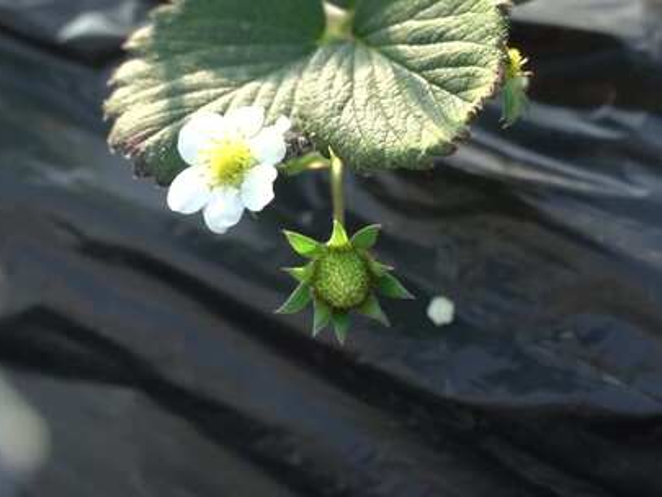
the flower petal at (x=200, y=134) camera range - 35.6 cm.
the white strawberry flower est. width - 2.7 cm.
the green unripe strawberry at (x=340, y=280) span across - 2.9 cm.
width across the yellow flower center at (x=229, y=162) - 1.0 cm.
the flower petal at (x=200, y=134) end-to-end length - 1.3 cm.
